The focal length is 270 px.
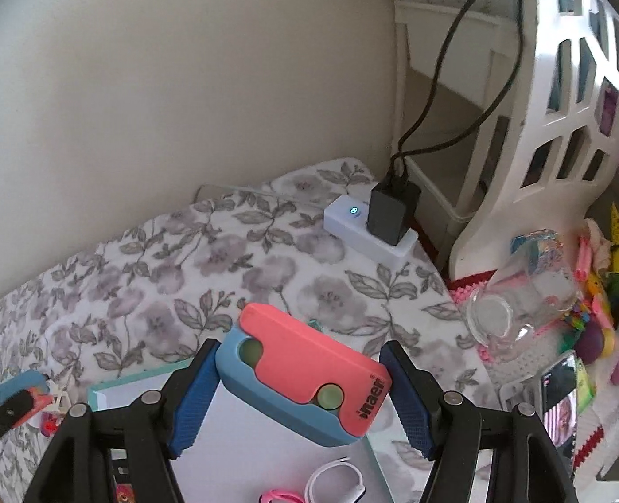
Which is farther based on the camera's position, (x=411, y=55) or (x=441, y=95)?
(x=441, y=95)

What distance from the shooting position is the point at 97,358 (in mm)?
267

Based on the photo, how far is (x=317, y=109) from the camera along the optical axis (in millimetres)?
407

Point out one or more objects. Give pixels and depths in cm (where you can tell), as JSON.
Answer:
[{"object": "white chair", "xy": [560, 113]}, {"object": "phone", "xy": [560, 397]}, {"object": "clear jar", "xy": [515, 303]}, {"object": "white watch", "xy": [336, 493], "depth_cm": 17.2}, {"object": "white power strip", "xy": [364, 231], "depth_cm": 31.5}, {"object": "black charger", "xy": [391, 212], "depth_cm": 26.5}]

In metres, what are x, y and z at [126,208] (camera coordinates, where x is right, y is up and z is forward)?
(-0.331, 0.083, 0.411)

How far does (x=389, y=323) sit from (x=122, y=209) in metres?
0.471

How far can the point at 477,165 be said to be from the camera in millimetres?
278

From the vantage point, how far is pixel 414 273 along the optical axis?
309mm

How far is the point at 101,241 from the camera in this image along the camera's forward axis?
1.409ft

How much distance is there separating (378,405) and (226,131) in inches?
16.56

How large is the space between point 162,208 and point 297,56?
0.343m

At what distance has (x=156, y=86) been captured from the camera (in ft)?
0.975

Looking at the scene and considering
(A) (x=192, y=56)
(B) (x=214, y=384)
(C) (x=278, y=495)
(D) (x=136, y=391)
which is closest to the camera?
(B) (x=214, y=384)

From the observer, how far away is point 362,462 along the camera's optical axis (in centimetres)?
18.7

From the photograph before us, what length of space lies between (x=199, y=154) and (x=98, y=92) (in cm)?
20.7

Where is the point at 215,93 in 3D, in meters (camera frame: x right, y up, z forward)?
(-0.137, 0.238, 0.341)

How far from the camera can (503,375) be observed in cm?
22.6

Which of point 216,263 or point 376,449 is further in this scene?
point 216,263
